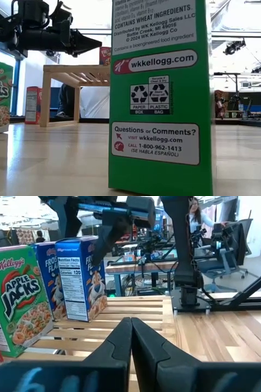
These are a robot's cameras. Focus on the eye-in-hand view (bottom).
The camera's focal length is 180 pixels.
If you measured from the camera, would the spot at (75,289) or the spot at (10,209) be closer? the spot at (75,289)
Tell which is farther away: the spot at (156,287) or the spot at (190,263). the spot at (156,287)
The spot at (226,240) or the spot at (159,362): which one is farther away from the camera? the spot at (226,240)
At what distance from the camera does the spot at (21,228) appear? 3.92 meters
How distant is the spot at (21,228) from the spot at (10,209)? 0.42 meters
